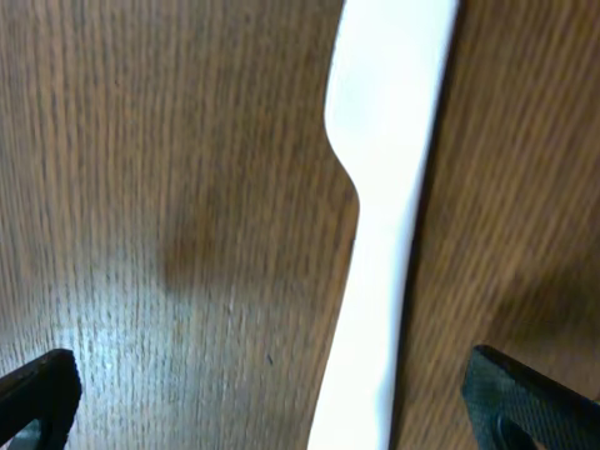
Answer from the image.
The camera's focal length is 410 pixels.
At what distance from the camera does the spot at pixel (574, 196) appear, in mm? Just the number.
=> 93
Depth to the spot at pixel (160, 301), please. [mm] Just the number.
=> 111
I want to know how far the spot at pixel (106, 94) is from the spot at pixel (96, 231). [mm] Just the number.
=> 36
